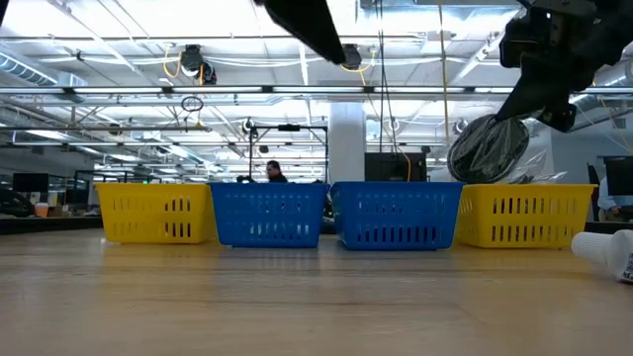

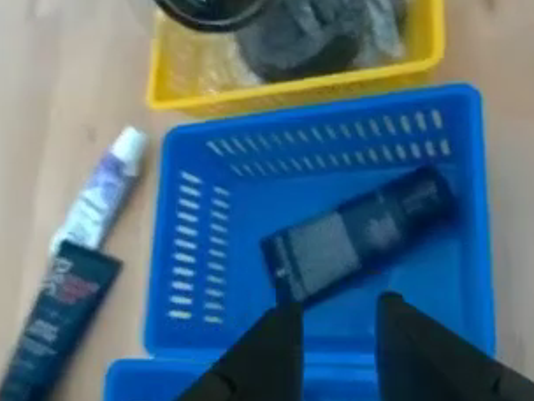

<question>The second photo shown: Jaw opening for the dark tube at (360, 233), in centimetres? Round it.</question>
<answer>3 centimetres.</answer>
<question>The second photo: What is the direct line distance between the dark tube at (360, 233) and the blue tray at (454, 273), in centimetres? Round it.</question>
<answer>5 centimetres.</answer>
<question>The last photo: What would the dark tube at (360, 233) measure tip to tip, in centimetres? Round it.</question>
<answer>10 centimetres.</answer>
